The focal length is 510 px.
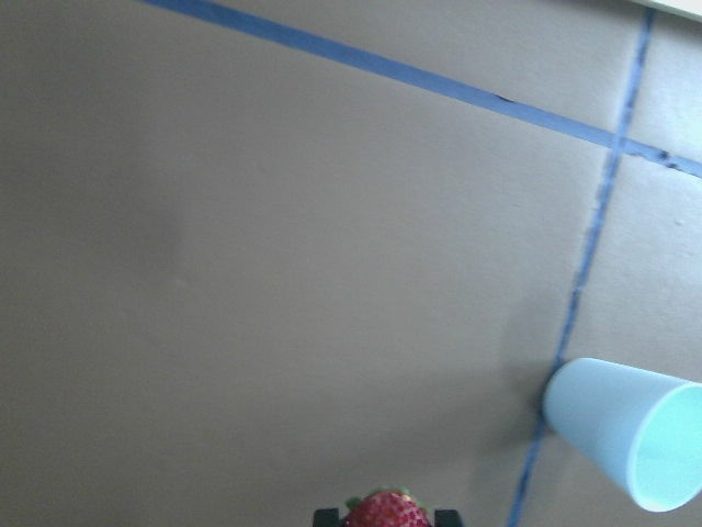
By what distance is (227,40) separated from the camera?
0.832 ft

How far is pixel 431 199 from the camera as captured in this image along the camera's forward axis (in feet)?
0.999

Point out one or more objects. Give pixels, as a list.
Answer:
- strawberry (386, 512)

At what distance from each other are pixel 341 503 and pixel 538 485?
15.0cm

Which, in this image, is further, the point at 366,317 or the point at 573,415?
the point at 573,415

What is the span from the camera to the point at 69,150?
0.777 ft

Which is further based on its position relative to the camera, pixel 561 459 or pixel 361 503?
pixel 561 459

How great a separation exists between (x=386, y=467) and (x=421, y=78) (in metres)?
0.235

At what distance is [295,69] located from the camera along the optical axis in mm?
267

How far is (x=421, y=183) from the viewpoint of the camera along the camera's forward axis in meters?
0.301

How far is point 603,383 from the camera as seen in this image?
0.319 meters

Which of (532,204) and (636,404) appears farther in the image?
(532,204)

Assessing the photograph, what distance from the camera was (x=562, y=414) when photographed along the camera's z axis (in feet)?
1.104

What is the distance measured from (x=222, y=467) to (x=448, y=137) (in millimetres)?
228

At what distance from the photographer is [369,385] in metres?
0.308

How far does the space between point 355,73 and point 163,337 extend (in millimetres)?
174

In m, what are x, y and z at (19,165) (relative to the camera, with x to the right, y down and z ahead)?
(-0.151, -0.046, 0.231)

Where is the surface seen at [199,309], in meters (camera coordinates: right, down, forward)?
(-0.080, 0.022, 0.267)
